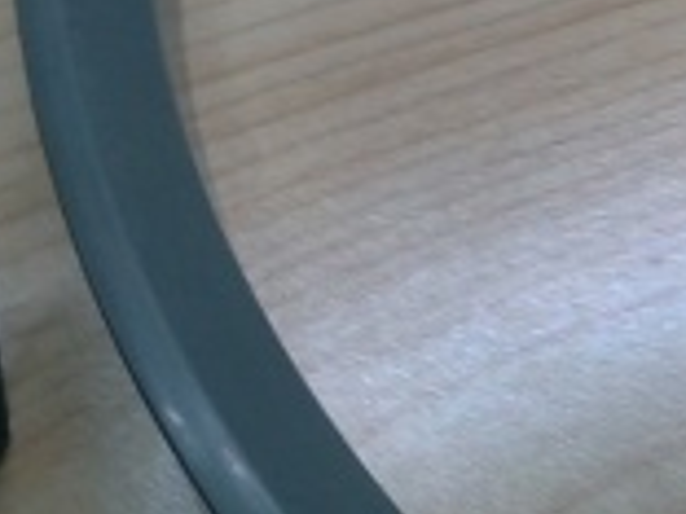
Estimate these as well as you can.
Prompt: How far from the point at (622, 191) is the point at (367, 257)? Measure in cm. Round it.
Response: about 3 centimetres

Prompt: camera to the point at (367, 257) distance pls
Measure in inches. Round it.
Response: about 4 inches

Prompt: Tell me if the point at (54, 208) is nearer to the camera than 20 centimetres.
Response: yes

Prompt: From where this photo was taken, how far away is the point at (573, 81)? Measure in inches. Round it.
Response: about 4 inches

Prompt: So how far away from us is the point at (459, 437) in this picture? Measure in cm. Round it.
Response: about 10 centimetres

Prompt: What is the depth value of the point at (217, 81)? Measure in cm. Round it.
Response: about 11 centimetres

